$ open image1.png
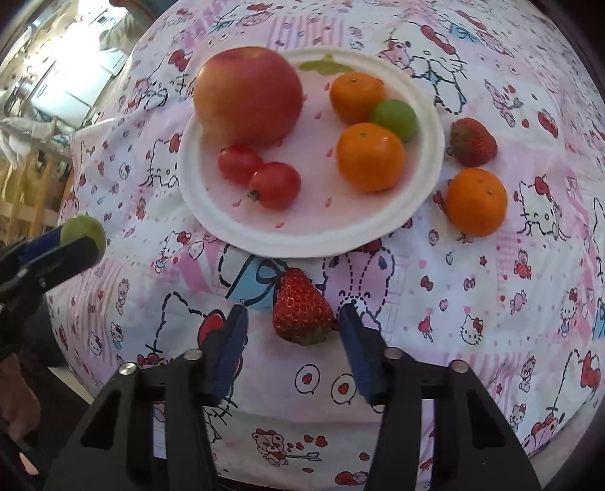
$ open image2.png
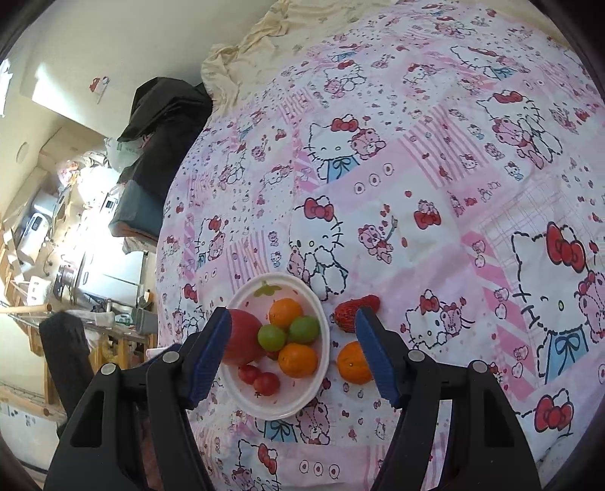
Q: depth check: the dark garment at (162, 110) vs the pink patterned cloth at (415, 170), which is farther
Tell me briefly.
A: The farther one is the dark garment.
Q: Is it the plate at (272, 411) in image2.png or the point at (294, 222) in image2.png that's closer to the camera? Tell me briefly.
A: Looks like the plate at (272, 411) in image2.png.
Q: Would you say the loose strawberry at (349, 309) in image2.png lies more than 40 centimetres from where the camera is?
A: No
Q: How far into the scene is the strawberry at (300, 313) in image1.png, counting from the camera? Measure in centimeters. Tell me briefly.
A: 11.2 centimetres, roughly.
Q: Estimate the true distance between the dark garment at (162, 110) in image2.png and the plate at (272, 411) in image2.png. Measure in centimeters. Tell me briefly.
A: Looks like 128.1 centimetres.
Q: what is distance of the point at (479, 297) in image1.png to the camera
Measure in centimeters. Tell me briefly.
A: That's 11.0 centimetres.
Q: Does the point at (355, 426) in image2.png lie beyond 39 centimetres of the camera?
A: No
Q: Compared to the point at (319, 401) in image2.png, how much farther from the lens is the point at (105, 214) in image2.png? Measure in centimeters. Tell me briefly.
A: Around 193.7 centimetres deeper.
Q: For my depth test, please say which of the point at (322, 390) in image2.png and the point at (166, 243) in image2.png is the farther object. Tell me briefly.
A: The point at (166, 243) in image2.png is the farther one.
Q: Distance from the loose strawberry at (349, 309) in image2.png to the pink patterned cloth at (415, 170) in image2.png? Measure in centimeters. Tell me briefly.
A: Best guess: 16.4 centimetres.
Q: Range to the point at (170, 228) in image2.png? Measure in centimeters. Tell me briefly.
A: The depth is 53.4 centimetres.
